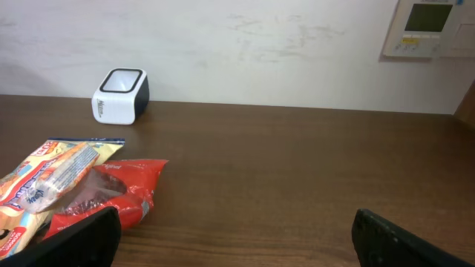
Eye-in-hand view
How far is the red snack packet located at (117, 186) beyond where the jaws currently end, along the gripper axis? 16.9cm ahead.
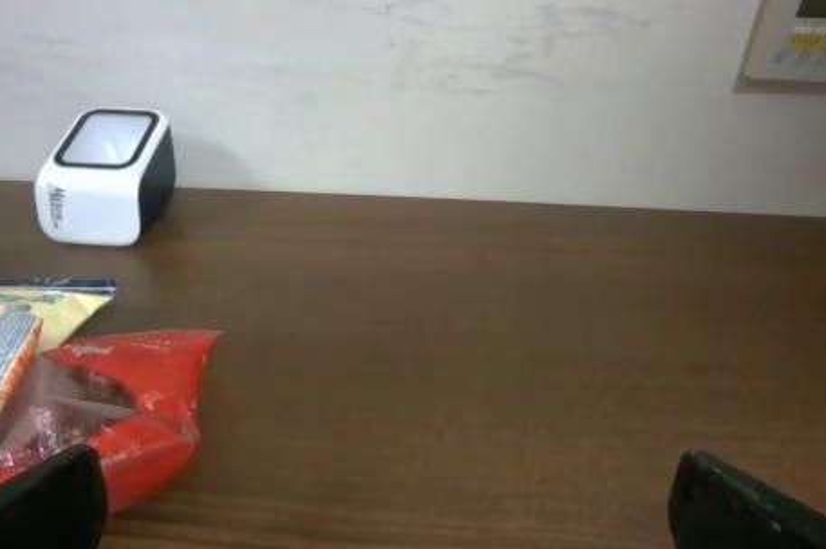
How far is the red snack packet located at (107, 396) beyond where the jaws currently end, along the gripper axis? 17.0cm ahead.
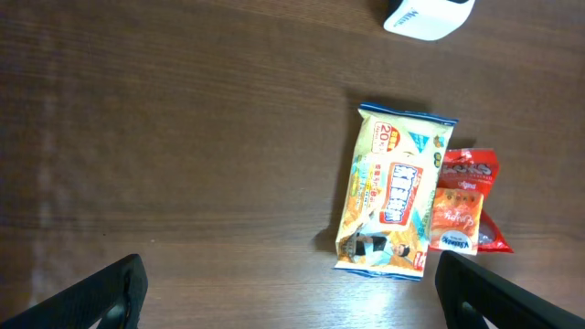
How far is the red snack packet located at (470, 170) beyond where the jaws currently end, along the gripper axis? 29.7cm ahead.
